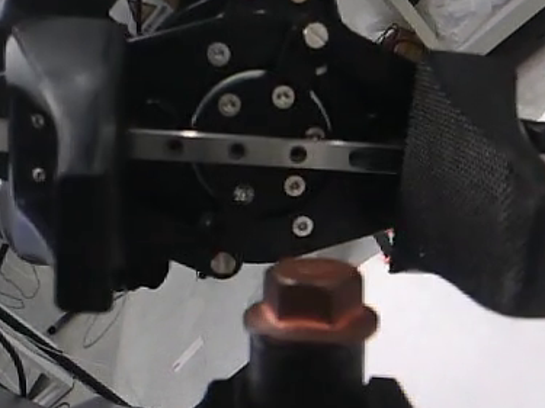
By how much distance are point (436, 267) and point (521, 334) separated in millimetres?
374

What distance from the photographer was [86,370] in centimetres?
354.1

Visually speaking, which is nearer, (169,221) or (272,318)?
(272,318)

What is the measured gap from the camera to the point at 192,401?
2575mm

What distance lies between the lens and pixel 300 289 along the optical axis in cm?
9.8

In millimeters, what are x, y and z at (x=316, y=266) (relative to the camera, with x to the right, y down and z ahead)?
(6, 9, 103)

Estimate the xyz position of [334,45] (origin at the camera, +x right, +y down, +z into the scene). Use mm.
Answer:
(16, -40, 181)

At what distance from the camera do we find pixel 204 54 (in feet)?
0.584

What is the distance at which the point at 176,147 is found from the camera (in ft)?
0.583

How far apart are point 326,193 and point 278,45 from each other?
41mm

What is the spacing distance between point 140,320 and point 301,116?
3.493 metres

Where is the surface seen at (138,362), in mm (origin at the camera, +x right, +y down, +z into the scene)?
(-592, 703, 3192)

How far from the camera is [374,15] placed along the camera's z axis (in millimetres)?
2496

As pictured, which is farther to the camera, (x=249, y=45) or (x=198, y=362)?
(x=198, y=362)

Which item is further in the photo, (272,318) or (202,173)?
(202,173)

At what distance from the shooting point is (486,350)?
0.514 m

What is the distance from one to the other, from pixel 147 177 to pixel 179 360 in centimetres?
280.7

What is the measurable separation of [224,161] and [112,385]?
10.606 ft

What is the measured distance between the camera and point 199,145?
0.178 meters

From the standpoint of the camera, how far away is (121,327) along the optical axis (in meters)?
3.684

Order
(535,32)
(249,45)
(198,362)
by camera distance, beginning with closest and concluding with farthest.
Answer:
(249,45) → (535,32) → (198,362)

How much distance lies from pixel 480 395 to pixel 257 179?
1.187 ft

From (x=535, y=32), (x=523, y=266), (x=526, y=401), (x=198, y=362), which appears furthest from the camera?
(x=198, y=362)
